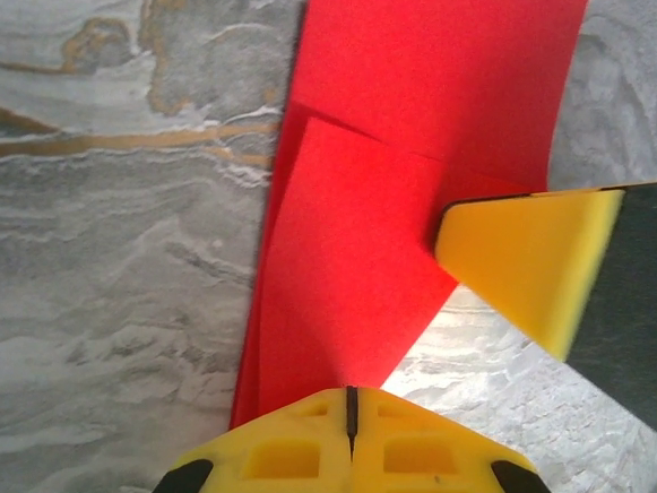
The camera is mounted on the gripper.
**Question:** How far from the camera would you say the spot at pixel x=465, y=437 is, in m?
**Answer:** 0.068

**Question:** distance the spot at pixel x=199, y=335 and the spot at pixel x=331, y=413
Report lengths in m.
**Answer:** 0.028

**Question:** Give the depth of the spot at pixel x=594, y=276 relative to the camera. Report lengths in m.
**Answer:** 0.082

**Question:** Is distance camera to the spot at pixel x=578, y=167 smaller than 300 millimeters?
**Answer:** Yes.

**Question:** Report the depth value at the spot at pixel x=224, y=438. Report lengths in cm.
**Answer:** 7.0

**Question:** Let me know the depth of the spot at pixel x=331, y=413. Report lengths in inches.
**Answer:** 3.1

